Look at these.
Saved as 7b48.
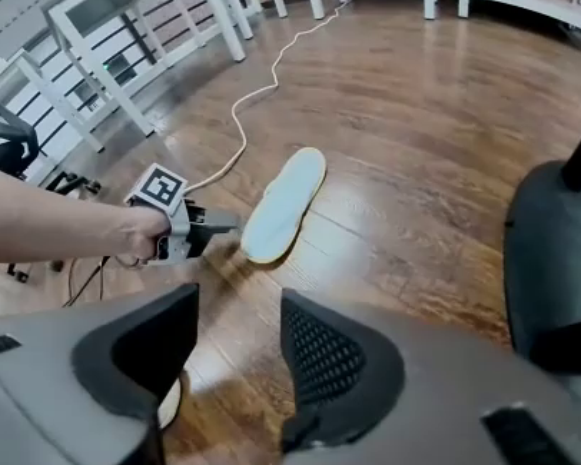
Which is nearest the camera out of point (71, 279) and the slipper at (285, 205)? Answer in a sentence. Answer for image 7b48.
Depth-wise, of point (71, 279) and the slipper at (285, 205), the nearer is the slipper at (285, 205).

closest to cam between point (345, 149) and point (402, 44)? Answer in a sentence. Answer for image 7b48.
The nearer to the camera, of point (345, 149) and point (402, 44), is point (345, 149).

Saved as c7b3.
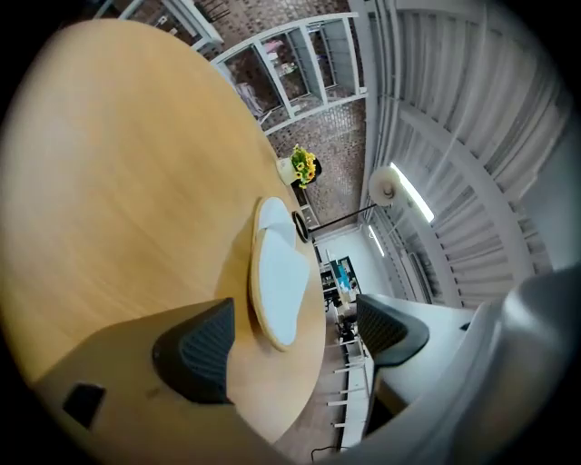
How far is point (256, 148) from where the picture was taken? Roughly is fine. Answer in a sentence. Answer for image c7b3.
The distance from the camera to point (256, 148) comes out to 439 mm.

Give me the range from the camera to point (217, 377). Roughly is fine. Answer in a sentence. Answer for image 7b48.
The distance from the camera to point (217, 377) comes out to 388 mm.

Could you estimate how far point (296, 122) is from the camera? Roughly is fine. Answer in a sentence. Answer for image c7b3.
Point (296, 122) has a depth from the camera of 1977 mm.

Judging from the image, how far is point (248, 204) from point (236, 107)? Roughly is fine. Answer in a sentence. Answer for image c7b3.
Going straight from point (248, 204) to point (236, 107) covers 430 mm.

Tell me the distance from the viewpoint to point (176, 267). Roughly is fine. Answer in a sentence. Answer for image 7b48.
By my estimate, point (176, 267) is 514 mm from the camera.

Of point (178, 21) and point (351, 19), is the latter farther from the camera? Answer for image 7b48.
No.

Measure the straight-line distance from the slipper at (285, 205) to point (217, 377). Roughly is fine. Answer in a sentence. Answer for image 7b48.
Taking depth into account, the slipper at (285, 205) and point (217, 377) are 378 mm apart.

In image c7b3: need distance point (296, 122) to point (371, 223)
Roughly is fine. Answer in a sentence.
The distance from point (296, 122) to point (371, 223) is 4631 mm.

